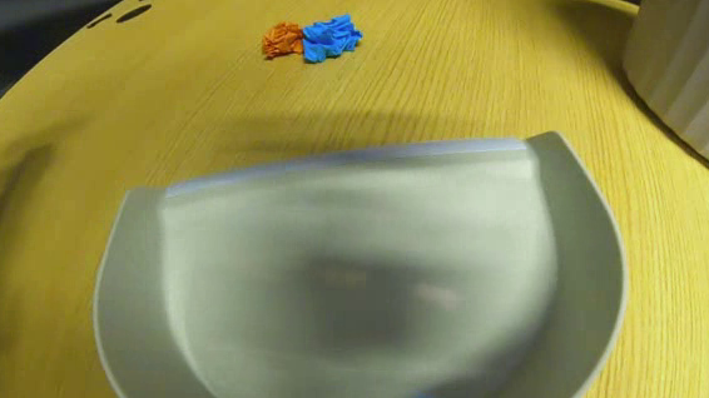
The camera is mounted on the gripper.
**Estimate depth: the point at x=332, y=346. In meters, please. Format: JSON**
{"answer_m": 0.148}

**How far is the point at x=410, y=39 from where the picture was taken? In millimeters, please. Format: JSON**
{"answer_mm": 279}

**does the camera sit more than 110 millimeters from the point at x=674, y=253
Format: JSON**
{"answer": true}

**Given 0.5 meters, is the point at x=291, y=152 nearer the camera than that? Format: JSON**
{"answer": true}

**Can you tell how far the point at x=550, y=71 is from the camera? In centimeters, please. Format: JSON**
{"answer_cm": 24.6}

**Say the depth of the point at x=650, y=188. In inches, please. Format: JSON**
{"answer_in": 7.1}

